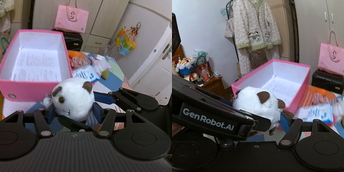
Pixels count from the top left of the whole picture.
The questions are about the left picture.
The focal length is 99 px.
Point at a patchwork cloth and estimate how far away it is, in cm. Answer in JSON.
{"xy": [112, 82], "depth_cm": 46.0}
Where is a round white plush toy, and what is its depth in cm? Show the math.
Location: (75, 95)
Opposite edges: (52, 89), (92, 104)
Apparent size = √((92 − 52)² + (104 − 89)²) = 43 px
Actual size ≈ 6.0 cm
Distance = focal length × actual size ÷ apparent size = 99 × 6.0 ÷ 43 = 13.8 cm
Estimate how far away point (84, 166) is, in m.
0.035
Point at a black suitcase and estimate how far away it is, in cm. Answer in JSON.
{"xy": [73, 39], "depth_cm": 93.2}
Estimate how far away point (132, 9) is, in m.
0.798
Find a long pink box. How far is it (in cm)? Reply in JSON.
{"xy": [30, 91], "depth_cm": 24.3}
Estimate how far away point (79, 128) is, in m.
0.109
